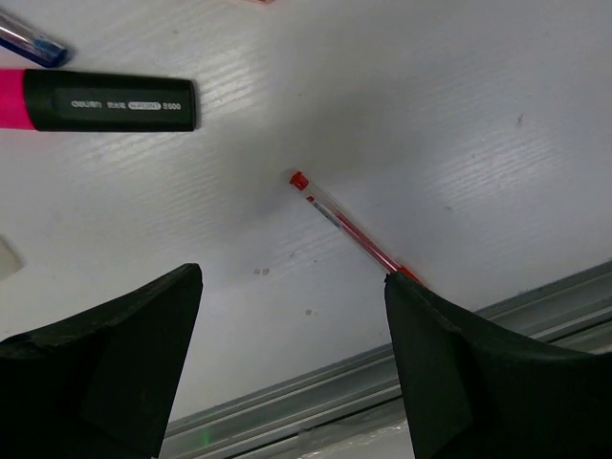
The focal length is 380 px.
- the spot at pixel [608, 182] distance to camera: 211 mm
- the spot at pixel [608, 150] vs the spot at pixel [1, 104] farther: the spot at pixel [608, 150]
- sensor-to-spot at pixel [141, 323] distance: 97 mm
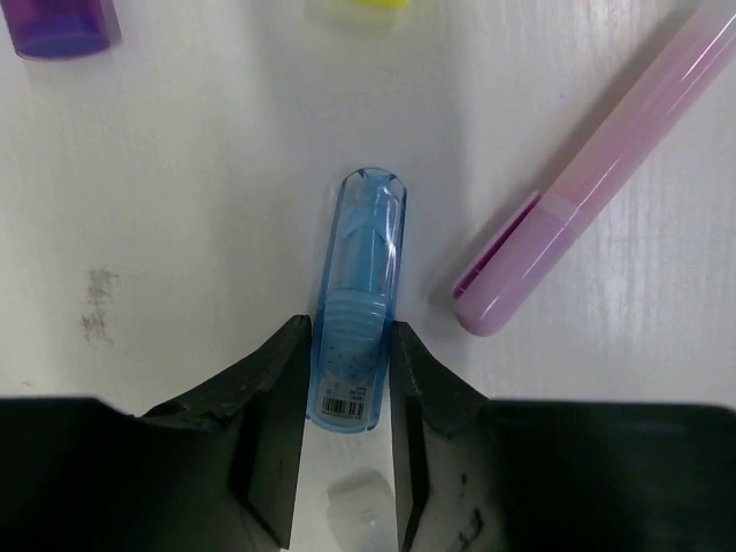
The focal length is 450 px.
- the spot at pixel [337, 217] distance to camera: 140 mm
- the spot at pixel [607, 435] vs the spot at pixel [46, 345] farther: the spot at pixel [46, 345]
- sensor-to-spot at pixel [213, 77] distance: 136 mm
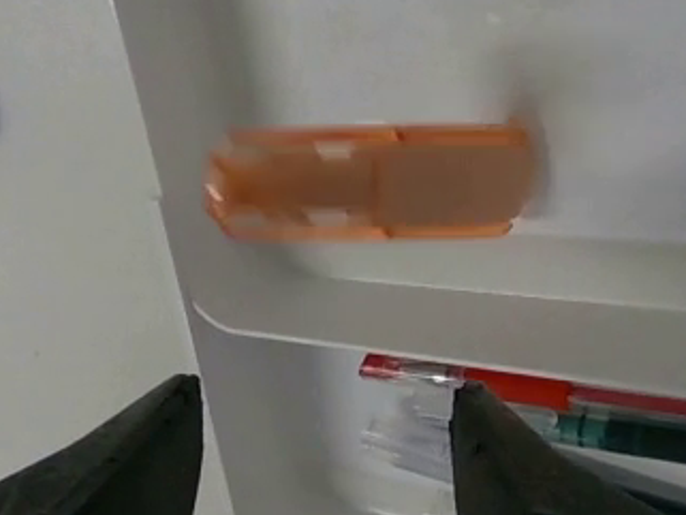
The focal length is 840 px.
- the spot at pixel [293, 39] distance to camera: 230 mm
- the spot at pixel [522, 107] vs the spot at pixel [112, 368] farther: the spot at pixel [112, 368]
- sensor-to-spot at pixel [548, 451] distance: 105 mm
